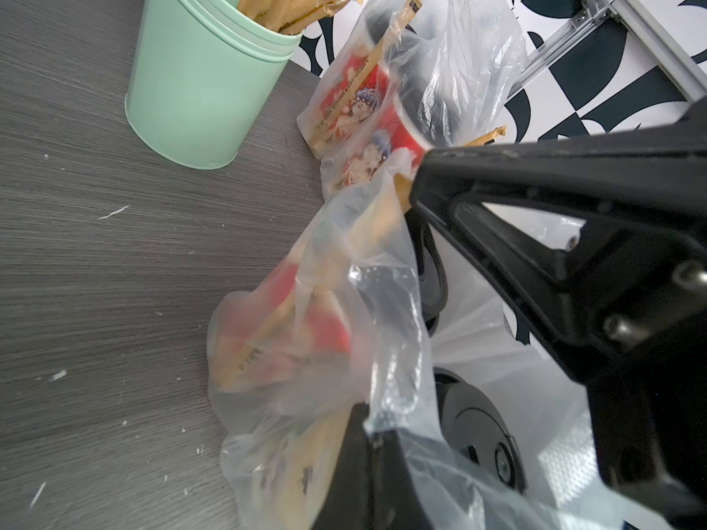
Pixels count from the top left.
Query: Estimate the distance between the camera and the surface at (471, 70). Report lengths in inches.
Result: 10.4 inches
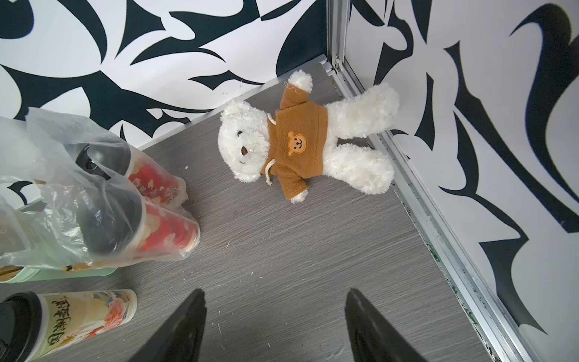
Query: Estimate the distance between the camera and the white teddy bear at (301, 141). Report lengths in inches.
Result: 13.9 inches
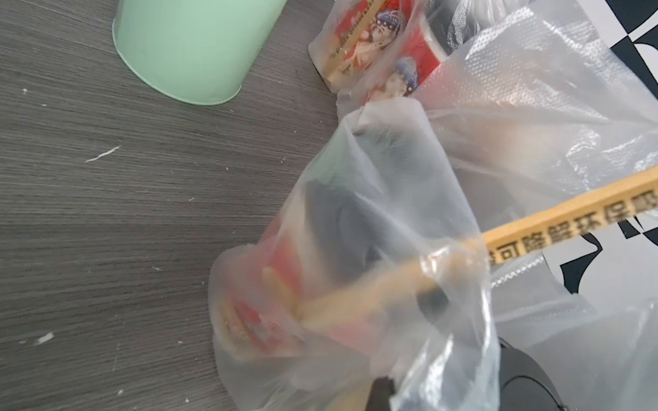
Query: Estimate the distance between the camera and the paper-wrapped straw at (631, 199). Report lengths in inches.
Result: 3.1 inches
